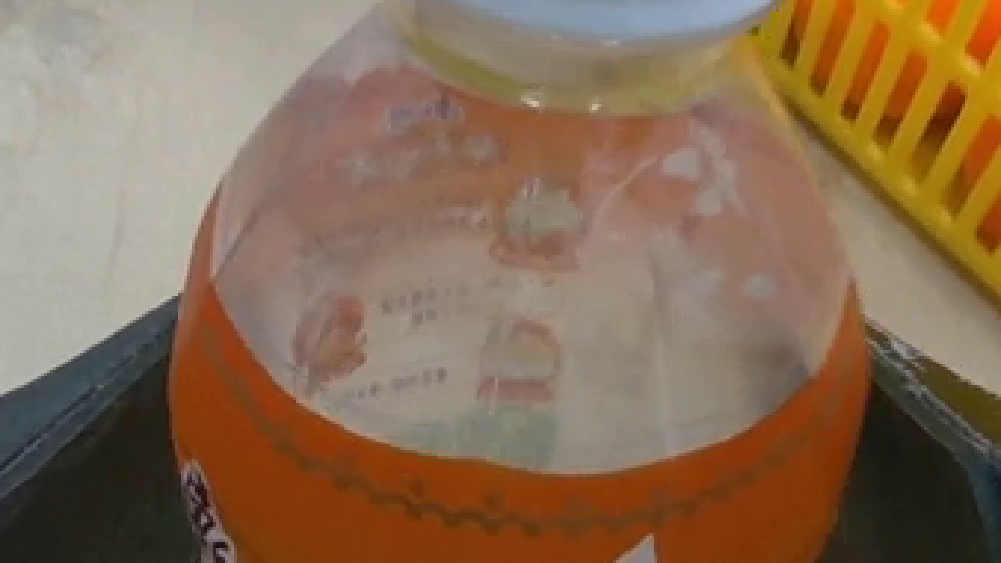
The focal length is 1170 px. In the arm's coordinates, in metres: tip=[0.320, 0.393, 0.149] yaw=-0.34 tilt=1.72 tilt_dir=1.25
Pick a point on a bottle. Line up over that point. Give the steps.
Bottle: at (522, 360)
Where the gripper would land: (498, 312)
Offset right in the picture ≈ -0.001 m
Offset up in the picture ≈ -0.042 m
Picture right, in the arm's axes = (cos(yaw), sin(yaw)) = (cos(-0.34), sin(-0.34)) = (0.943, -0.333)
Picture up, in the arm's axes = (-sin(yaw), cos(yaw)) = (0.333, 0.943)
Move = offset right · picture right + offset up · picture up = -0.001 · (0.943, -0.333) + (-0.042) · (0.333, 0.943) = (-0.015, -0.039) m
Target = tip + move = (0.320, 0.393) + (-0.015, -0.039) = (0.305, 0.354) m
Length of the move = √((-0.015)² + (-0.039)²) = 0.042 m
Lined up before moving (within 0.02 m)? 0.042 ≥ 0.02, so no
